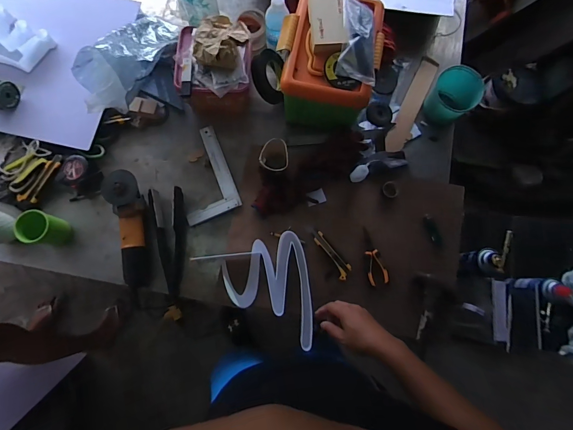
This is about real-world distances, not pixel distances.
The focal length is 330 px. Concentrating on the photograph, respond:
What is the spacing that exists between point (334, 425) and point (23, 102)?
1065 mm

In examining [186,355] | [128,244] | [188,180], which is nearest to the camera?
[128,244]

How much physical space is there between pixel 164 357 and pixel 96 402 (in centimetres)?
27.8

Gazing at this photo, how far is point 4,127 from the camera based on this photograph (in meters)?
0.854

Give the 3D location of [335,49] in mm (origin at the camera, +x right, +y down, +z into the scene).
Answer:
(111, -374, 735)

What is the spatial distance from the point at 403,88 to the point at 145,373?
146.9 cm

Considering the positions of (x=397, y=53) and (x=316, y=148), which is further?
(x=397, y=53)

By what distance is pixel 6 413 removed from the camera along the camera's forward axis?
111.3 centimetres

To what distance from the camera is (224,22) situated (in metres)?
0.835

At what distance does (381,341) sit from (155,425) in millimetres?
1182

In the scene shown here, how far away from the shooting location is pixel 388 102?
3.108ft

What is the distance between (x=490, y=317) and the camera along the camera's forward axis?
80.6 centimetres

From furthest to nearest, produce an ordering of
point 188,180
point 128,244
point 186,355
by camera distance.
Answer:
point 186,355
point 188,180
point 128,244

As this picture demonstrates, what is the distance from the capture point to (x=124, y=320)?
144.0 cm

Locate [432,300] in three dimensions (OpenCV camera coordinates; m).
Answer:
(0.361, 0.212, 0.803)

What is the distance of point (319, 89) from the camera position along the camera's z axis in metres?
0.744

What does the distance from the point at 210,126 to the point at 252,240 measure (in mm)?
349

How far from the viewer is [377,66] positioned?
773 millimetres

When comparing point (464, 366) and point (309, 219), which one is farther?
point (464, 366)

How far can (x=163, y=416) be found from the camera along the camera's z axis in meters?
1.313

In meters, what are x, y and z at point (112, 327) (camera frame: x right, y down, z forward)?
(-0.755, 0.487, 1.408)

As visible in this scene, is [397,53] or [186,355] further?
[186,355]

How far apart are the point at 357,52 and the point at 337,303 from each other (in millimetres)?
560
